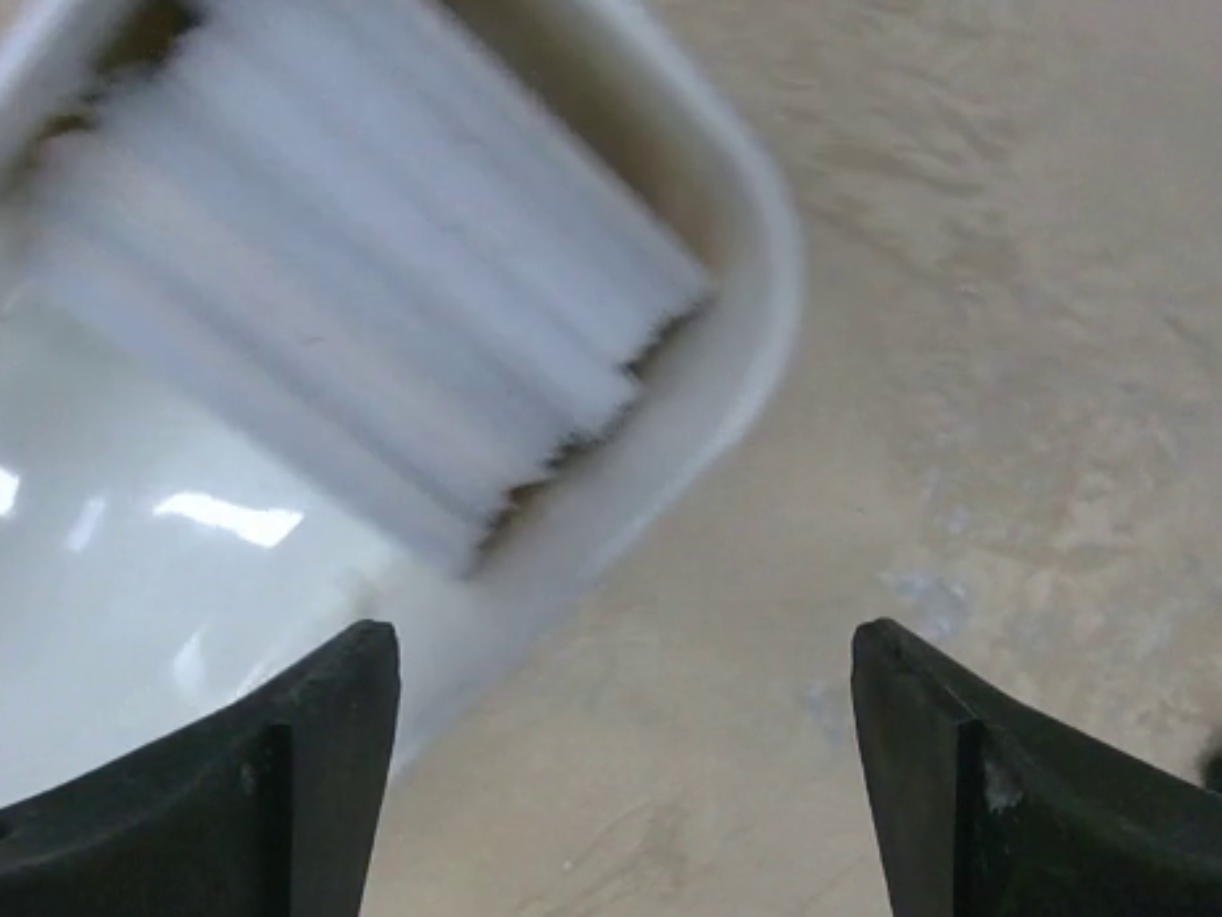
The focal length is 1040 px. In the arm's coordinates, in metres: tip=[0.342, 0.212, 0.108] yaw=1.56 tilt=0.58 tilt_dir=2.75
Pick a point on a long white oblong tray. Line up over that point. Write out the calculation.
Long white oblong tray: at (40, 562)
Spot straight below the gripper: (604, 599)
Gap right in the picture ~ -0.106 m
Gap up in the picture ~ -0.014 m (as if seen from straight overhead; perspective puts the point's pixel above the landing spot)
Picture right, in the arm's axes = (cos(yaw), sin(yaw)) = (cos(1.56), sin(1.56)) = (0.011, 1.000)
Picture up, in the arm's axes = (-sin(yaw), cos(yaw)) = (-1.000, 0.011)
Move = gap right * picture right + gap up * picture up = -0.106 * (0.011, 1.000) + (-0.014) * (-1.000, 0.011) = (0.013, -0.106) m
Target = tip + move = (0.342, 0.212) + (0.013, -0.106) = (0.355, 0.106) m
Distance to move = sqrt(0.013**2 + (-0.106)**2) = 0.107 m
Lined up before the move (within 0.02 m)? 0.107 >= 0.02, so no
